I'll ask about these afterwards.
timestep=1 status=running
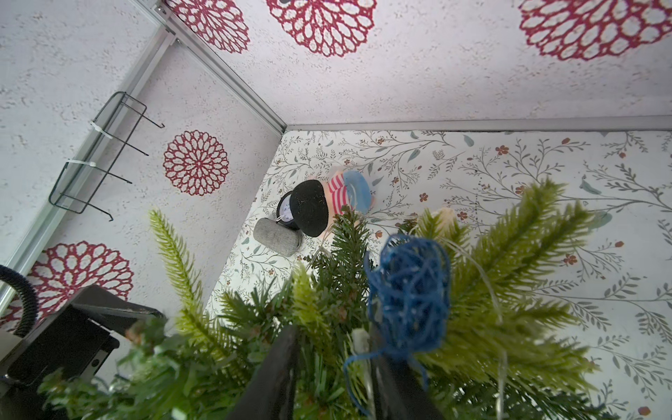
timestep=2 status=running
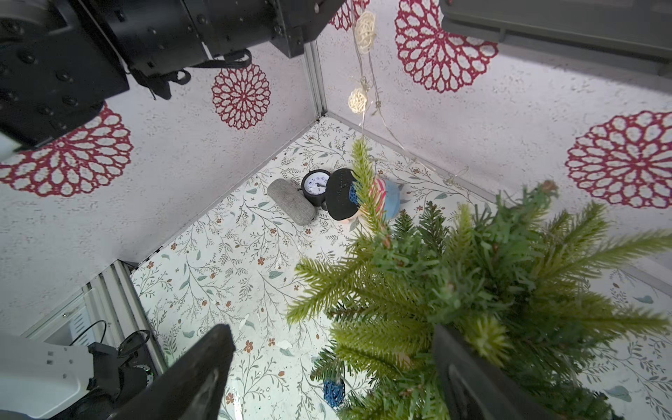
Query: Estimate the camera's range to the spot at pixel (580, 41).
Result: 26.7 centimetres
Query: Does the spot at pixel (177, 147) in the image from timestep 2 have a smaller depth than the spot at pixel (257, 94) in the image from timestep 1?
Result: yes
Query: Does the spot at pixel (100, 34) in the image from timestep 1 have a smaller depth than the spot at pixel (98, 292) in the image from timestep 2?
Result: yes
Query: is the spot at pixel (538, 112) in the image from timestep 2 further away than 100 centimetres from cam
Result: no
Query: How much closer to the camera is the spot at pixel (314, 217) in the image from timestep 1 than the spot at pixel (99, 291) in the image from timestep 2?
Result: 8.8 centimetres
